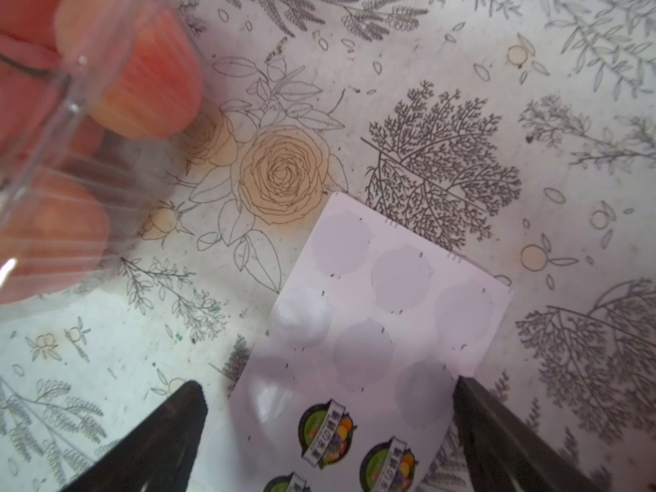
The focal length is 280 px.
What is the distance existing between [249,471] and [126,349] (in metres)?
0.07

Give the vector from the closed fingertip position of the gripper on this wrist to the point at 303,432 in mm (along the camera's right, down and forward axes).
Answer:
(-10, 17, 9)

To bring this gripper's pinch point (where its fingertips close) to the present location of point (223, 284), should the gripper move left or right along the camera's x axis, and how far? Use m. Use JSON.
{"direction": "left", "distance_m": 0.043}

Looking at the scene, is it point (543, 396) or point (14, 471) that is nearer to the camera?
point (543, 396)

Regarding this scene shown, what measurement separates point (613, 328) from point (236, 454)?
143 mm

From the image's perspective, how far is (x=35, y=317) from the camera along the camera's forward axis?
4.80 inches

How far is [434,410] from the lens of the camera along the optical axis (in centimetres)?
10.1

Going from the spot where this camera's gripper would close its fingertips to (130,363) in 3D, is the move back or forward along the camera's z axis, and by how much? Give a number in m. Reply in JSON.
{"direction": "forward", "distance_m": 0.019}

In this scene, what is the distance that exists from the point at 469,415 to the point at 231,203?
11.2 cm

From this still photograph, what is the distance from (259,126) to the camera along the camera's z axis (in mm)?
116

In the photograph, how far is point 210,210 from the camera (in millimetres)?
116

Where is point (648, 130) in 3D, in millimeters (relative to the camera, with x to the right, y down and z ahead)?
(116, -39, 99)

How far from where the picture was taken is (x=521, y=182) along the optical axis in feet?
0.34

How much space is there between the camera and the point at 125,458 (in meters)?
0.07

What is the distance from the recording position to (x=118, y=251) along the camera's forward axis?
4.60 inches

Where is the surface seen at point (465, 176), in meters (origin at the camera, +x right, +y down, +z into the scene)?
(0.052, -0.025, 0.105)

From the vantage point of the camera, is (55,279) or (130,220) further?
(130,220)

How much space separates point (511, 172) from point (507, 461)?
86 millimetres

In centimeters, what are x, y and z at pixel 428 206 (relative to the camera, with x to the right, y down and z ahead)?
(3.9, -1.4, 10.6)

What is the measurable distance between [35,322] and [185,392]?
3.60 inches

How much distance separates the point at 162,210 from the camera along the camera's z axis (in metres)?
0.12

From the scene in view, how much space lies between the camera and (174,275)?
11.6 cm

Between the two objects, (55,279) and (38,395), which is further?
(38,395)

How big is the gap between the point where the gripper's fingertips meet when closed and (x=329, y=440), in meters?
0.02

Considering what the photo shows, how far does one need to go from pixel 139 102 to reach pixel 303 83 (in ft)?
0.20
